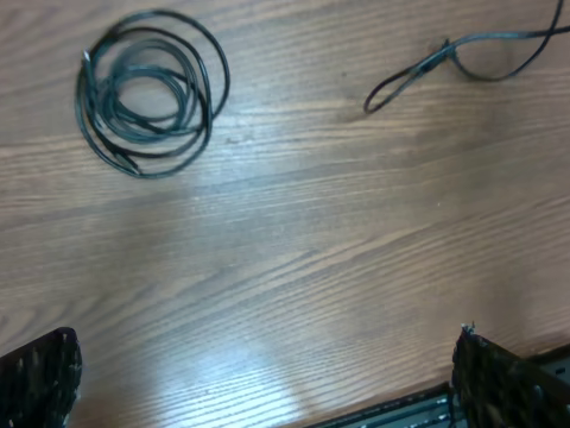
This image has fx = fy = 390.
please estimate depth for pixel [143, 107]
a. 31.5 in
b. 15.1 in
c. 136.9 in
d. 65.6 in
b.
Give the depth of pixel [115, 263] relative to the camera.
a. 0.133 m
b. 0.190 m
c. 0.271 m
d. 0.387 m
d.
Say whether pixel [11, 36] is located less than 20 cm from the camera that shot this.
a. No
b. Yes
a.
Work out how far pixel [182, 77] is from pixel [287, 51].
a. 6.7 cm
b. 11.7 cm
b.
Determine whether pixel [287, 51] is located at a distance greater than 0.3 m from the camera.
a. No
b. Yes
b.
